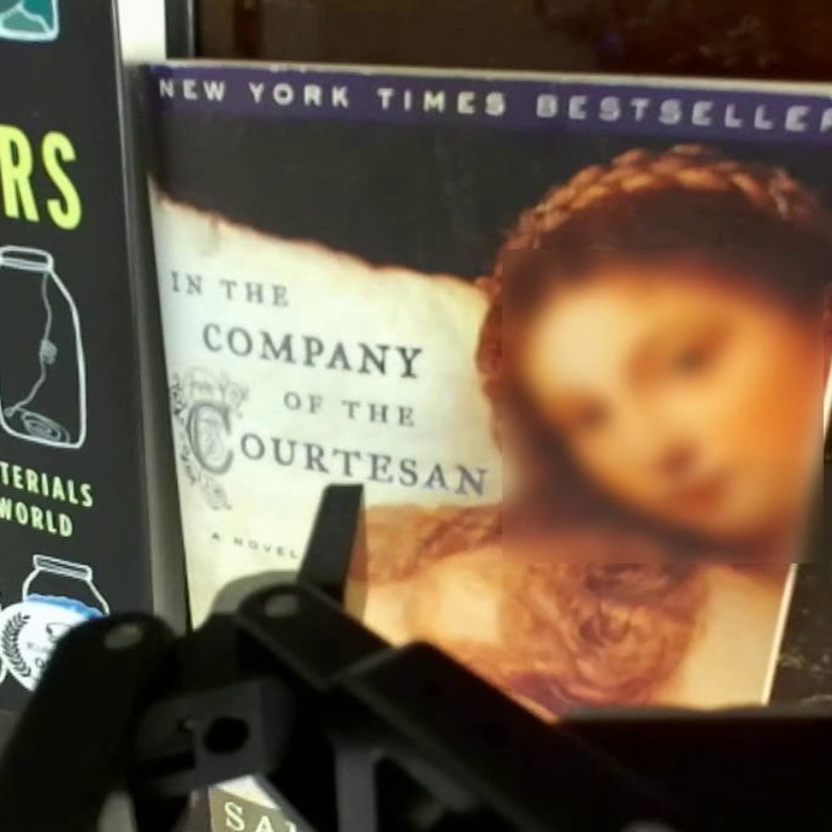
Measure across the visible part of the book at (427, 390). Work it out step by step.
Real size ≈ 13.1 cm
Edges: (169, 381), (829, 406)
Apparent size = √((829 − 169)² + (406 − 381)²) = 660 px
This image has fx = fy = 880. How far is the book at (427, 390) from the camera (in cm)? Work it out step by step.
Depth = focal length × real size ÷ apparent size = 880 × 13.1 ÷ 660 = 17.5 cm
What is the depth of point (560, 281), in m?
0.16
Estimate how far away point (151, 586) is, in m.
0.21
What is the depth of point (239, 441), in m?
0.19
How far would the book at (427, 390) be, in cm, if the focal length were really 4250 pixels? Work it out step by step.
Depth = focal length × real size ÷ apparent size = 4250 × 13.1 ÷ 660 = 84.4 cm
